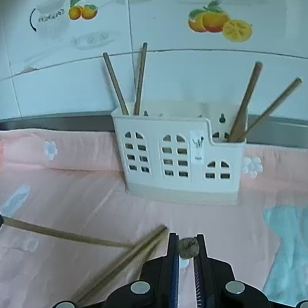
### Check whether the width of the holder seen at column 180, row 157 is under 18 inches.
yes

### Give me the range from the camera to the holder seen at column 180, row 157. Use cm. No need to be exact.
34 centimeters

